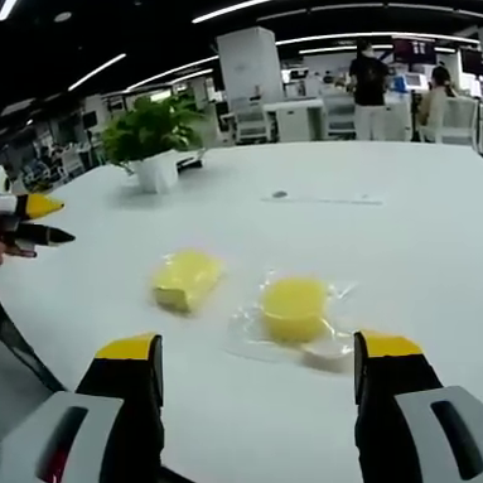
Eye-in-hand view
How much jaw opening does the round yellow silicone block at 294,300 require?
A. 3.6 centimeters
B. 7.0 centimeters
B.
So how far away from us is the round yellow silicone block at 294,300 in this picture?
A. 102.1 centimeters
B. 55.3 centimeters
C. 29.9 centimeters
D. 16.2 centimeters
C.
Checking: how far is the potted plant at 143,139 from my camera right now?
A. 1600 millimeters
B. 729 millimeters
B.
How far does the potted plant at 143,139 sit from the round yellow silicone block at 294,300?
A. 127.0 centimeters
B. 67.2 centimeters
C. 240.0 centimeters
B.
